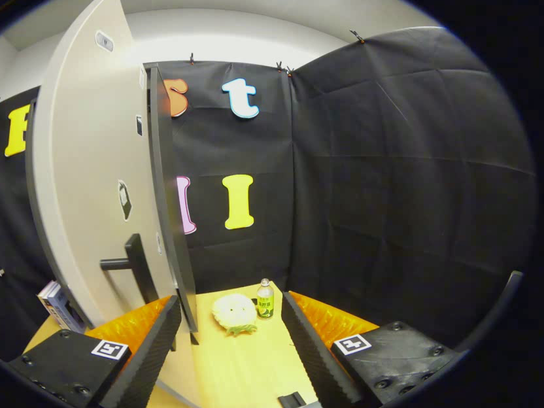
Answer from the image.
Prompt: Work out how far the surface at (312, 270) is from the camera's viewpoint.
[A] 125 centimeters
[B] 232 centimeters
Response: A

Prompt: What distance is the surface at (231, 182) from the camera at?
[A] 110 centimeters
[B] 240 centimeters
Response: A

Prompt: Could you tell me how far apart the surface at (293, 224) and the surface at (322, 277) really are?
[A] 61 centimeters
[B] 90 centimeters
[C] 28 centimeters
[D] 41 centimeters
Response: D

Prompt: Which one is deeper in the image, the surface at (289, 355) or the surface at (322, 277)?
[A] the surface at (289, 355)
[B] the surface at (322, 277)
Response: B

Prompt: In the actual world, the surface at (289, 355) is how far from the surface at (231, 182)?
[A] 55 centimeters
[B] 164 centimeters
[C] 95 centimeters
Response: C

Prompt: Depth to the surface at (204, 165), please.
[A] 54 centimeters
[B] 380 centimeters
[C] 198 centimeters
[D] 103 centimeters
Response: D

